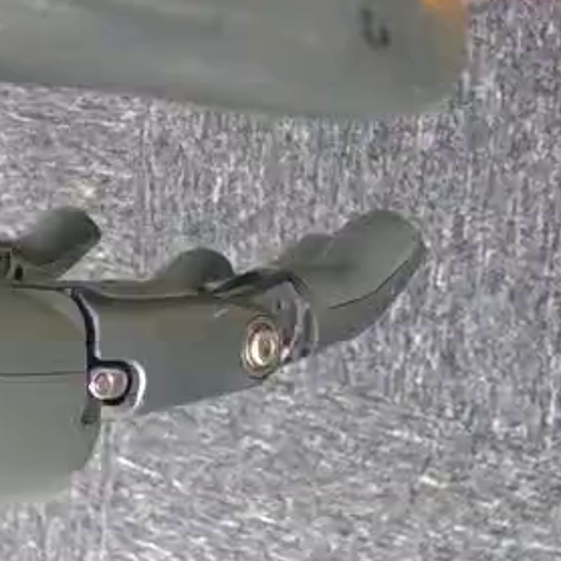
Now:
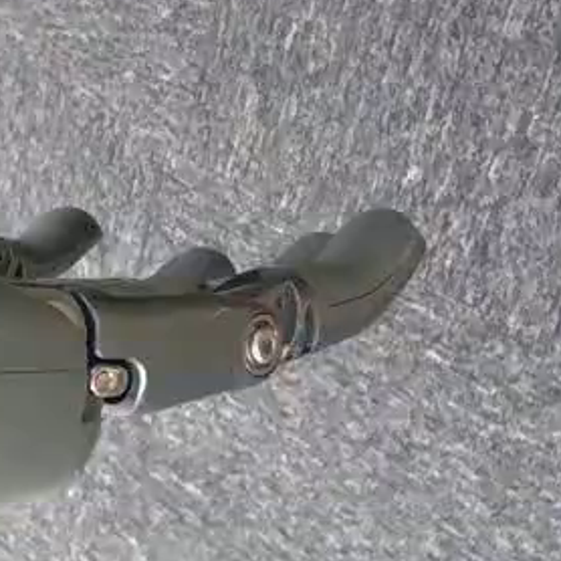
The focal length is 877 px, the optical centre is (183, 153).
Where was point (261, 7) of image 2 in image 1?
[183, 167]
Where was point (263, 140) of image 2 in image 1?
hidden
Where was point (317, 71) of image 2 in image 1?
[250, 217]
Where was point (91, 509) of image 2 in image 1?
out of view
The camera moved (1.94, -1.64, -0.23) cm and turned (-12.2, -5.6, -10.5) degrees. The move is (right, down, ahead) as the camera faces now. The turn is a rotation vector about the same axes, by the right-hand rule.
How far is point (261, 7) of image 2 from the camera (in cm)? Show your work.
In image 1: (183, 167)
Lens distortion: small
Without the rotation = (183, 167) rotated by (12.2, 5.6, 10.5) degrees = (284, -14)
Disparity in x = 284 − 261 = 23 px
Pixels from centre = 284 − 183 = 101 px
Depth = (focal length × move right − pixels from centre × move ahead) / disparity = (877 × 1.94 − 101 × (-0.23)) / 23 = (1701.38 − (-23.23)) / 23 = 1724.61 / 23 = 75.0 cm
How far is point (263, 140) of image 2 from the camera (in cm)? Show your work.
In image 1: hidden, so can't triangulate
Depth by eye ≈ 76.2 cm
